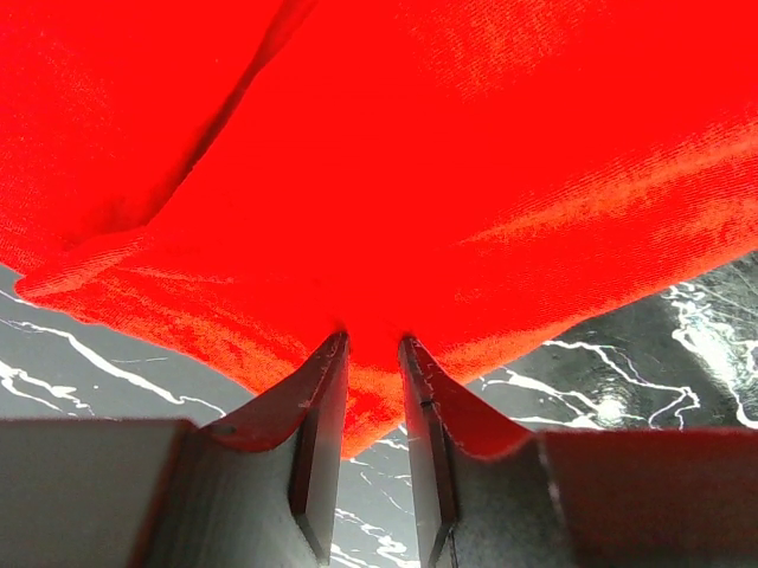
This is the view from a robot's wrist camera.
1. Estimate how much forward motion is left before the fingertips draw level with the red cloth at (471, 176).
About 1.6 centimetres
2. is the gripper right of the red cloth
No
